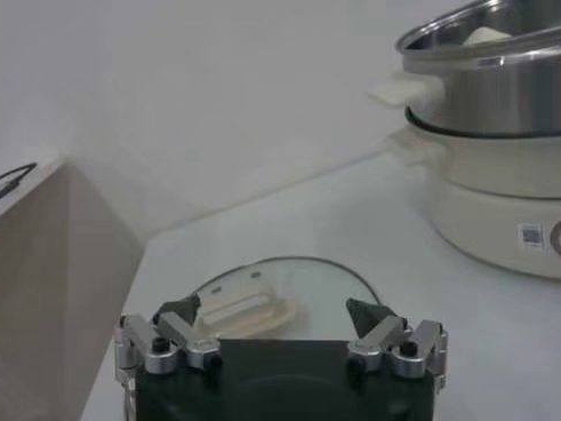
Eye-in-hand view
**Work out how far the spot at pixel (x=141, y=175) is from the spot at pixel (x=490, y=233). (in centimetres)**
Approximately 56.6 cm.

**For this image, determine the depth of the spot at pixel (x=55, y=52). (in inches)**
It's about 22.9 in away.

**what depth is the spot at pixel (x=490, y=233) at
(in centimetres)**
Looks like 36.6 cm.

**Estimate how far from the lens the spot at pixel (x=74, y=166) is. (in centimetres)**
Somewhere near 66.5 cm.

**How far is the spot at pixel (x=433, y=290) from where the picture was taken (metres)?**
Somewhere near 0.393 m.

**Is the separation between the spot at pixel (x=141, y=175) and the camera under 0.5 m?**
no

